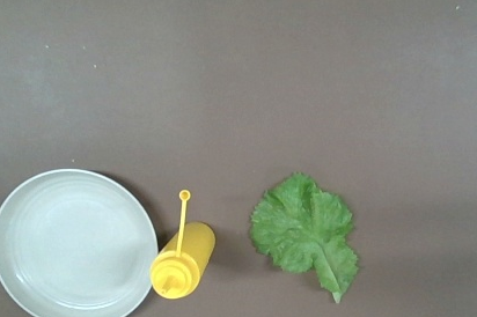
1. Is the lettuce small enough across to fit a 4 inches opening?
no
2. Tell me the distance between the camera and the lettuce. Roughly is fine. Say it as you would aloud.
twenty-two inches
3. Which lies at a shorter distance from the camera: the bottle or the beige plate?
the bottle
